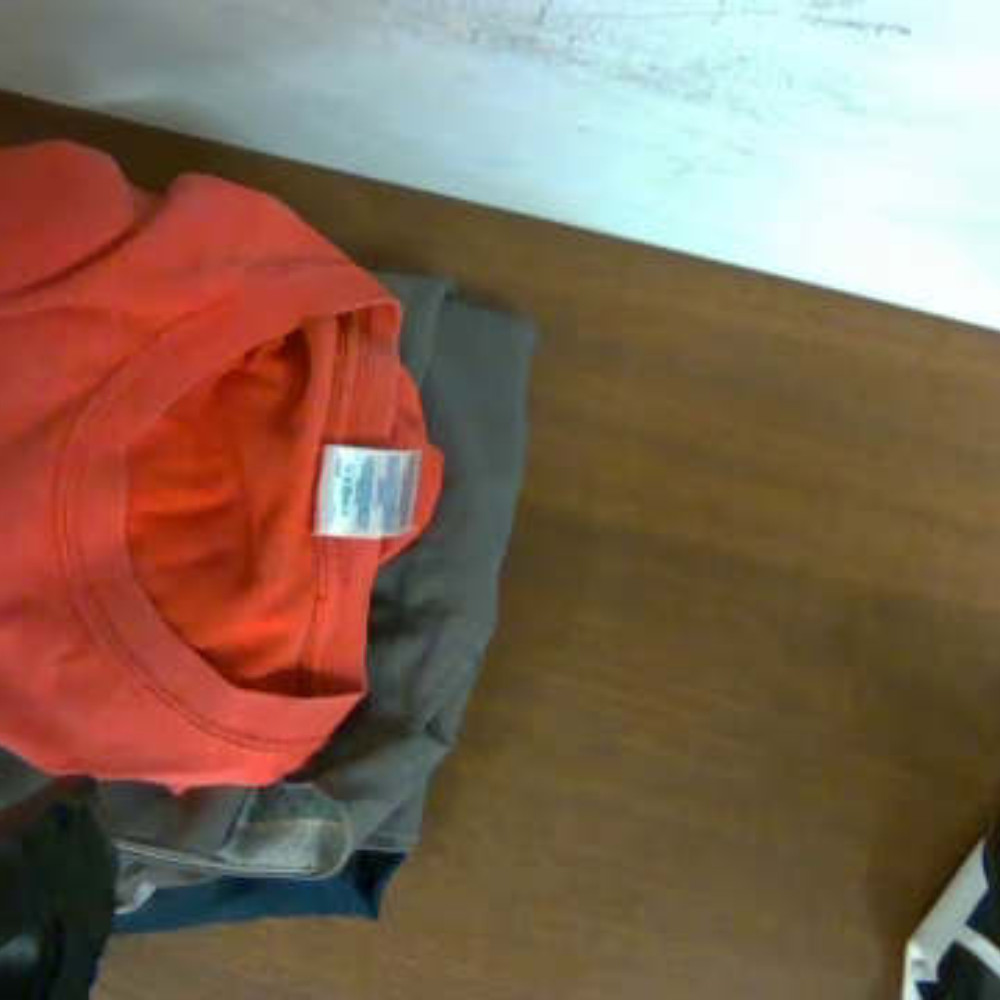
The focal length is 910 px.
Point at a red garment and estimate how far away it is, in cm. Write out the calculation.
Location: (45, 559)
Endpoints: (8, 745), (231, 185)
Size in the image = √((231 - 8)² + (745 - 185)²) = 603 px
Actual size ≈ 22.2 cm
Depth = focal length × actual size / size in the image = 910 × 22.2 / 603 = 33.5 cm
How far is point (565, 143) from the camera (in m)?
0.412
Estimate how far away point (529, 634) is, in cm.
42.2
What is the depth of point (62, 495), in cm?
31.4
